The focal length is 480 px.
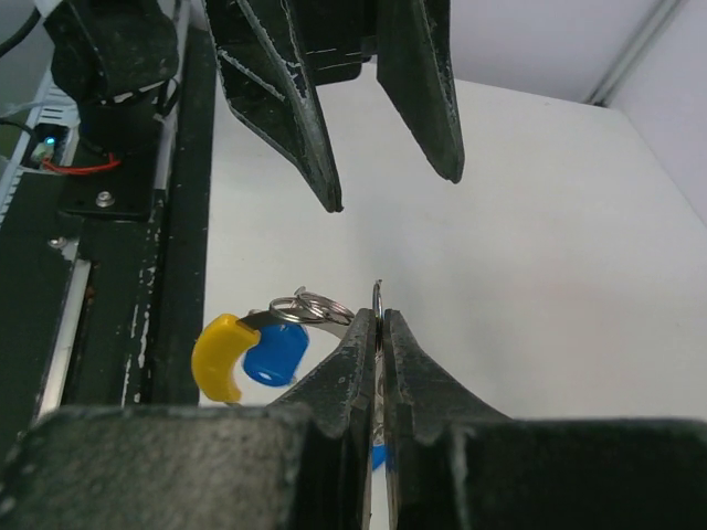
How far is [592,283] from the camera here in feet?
1.774

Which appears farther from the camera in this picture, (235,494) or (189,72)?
(189,72)

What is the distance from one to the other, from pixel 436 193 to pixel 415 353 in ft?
1.575

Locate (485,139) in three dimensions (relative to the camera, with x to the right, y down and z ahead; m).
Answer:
(0.187, -0.178, 0.661)

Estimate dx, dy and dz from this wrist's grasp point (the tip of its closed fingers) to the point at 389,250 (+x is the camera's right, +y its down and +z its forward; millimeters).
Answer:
(30, -33, 343)

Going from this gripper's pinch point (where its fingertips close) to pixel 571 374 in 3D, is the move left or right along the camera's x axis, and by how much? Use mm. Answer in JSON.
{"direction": "right", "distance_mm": 207}

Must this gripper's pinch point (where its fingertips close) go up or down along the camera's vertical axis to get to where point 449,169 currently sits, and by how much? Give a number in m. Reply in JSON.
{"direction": "up", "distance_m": 0.050}

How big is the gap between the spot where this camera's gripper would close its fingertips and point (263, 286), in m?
0.294

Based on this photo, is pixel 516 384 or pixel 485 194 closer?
pixel 516 384

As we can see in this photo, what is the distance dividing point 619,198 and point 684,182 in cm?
14.8

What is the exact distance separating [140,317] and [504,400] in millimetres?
314

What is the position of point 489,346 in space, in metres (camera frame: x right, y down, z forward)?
(0.132, 0.078, 0.450)

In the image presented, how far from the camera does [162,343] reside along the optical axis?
0.382 metres

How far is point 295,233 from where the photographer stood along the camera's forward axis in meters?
0.475

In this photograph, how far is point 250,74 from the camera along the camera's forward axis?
17.6 centimetres

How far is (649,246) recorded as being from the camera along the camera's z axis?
0.609 metres

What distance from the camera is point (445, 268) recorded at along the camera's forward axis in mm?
496

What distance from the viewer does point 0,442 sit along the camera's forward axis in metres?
0.309

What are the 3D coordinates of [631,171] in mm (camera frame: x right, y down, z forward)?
(437, -147, 715)

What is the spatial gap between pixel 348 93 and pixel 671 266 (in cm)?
48.9

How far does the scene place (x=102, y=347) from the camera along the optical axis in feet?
1.187

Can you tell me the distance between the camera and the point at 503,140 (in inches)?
26.53

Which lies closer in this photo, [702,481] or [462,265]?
[702,481]

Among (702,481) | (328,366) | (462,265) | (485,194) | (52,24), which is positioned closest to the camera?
(702,481)

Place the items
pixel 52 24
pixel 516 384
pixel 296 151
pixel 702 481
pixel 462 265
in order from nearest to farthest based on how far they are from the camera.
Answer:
pixel 702 481, pixel 296 151, pixel 52 24, pixel 516 384, pixel 462 265

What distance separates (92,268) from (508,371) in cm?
37.2

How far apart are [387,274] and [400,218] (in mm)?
82
